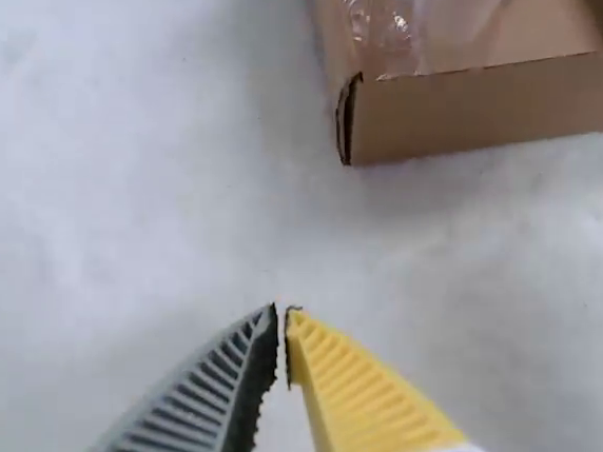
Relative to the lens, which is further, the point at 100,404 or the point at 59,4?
the point at 59,4

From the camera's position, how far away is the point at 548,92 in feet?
0.52

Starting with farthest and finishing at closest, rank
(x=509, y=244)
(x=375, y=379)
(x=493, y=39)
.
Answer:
(x=493, y=39), (x=509, y=244), (x=375, y=379)

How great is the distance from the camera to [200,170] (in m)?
0.19

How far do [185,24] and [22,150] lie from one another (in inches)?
3.58

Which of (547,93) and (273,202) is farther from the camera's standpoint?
(273,202)

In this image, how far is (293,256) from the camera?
0.576ft

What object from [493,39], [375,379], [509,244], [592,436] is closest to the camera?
[375,379]

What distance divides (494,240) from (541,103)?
0.05 meters

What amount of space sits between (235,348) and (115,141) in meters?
0.13

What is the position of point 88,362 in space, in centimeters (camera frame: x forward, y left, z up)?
(16.3, 7.2, -4.6)

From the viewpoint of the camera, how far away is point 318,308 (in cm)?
16.7

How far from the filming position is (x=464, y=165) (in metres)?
0.19

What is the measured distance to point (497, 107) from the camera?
0.16 metres

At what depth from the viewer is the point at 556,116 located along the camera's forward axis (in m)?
0.17

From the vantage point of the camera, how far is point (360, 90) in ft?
0.47

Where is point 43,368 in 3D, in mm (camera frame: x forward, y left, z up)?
(163, 87, -48)

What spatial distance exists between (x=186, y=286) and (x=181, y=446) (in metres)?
0.10

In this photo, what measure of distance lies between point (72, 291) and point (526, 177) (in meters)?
0.18

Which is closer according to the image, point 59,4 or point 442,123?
point 442,123

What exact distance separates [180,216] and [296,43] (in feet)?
0.32

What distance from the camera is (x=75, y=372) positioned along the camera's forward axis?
0.16 metres

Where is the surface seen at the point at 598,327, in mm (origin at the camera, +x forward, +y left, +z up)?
(161, -101, -35)
